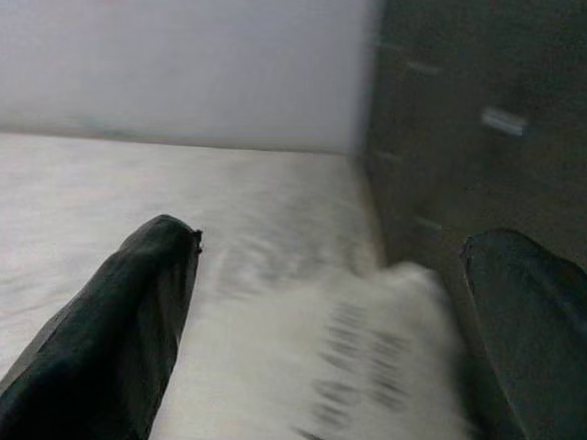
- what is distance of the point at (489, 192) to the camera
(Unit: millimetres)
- About 328 mm.
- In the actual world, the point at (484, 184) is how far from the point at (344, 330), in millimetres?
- About 179 mm.
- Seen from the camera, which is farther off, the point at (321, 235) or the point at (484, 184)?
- The point at (321, 235).
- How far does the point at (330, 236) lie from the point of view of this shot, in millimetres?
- About 842 mm.
